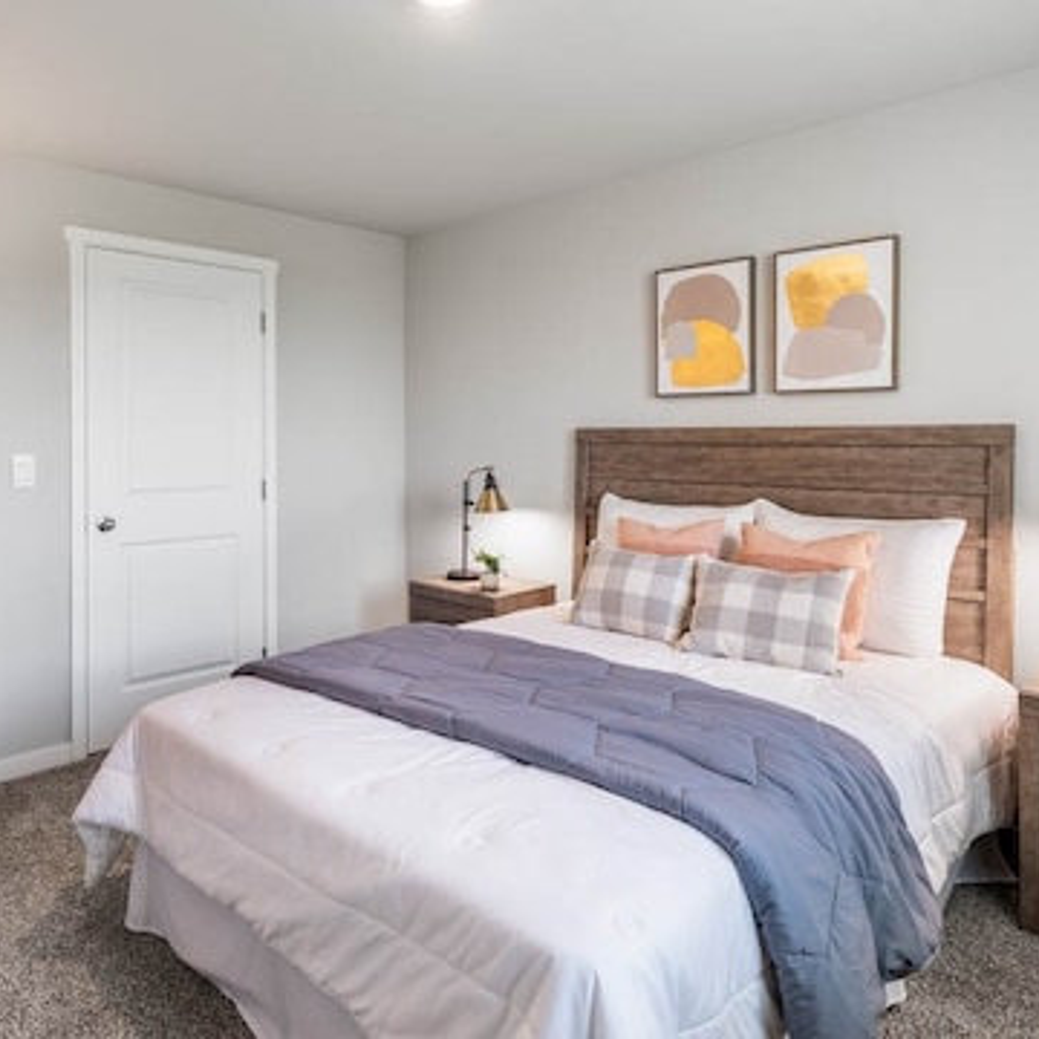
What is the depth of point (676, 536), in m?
3.20
